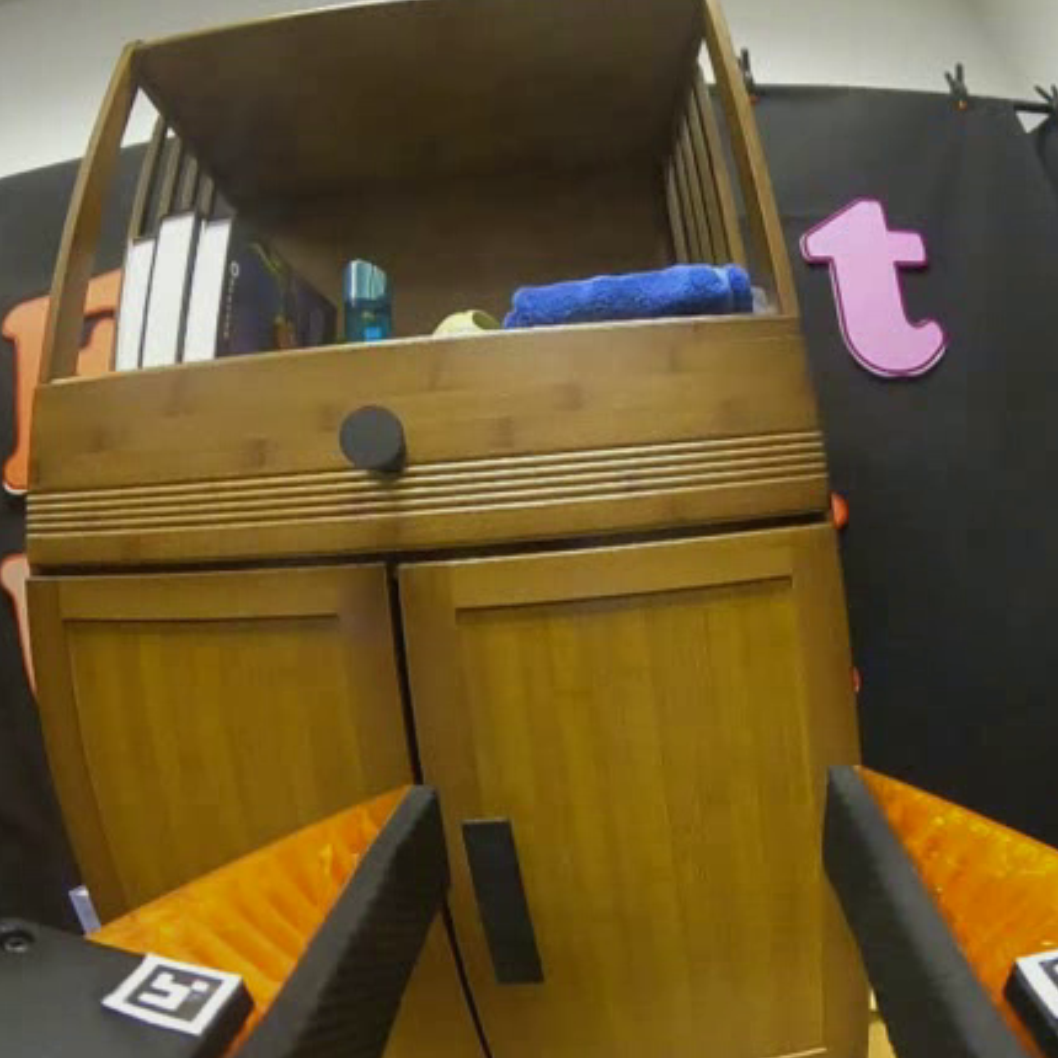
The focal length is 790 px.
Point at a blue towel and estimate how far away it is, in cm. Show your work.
Position in the image: (628, 291)
Edge pixels: (511, 304), (754, 286)
Span in the image = sqrt((754 - 511)^2 + (304 - 286)^2) = 244 px
Actual span ≈ 18.7 cm
Depth = focal length * actual span / span in the image = 790 * 18.7 / 244 = 60.5 cm
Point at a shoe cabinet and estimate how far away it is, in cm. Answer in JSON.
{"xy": [429, 581], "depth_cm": 47.8}
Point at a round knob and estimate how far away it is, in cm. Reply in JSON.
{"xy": [372, 439], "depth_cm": 46.9}
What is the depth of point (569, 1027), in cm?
42.5
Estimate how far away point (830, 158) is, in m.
1.16
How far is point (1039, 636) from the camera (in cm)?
98.9
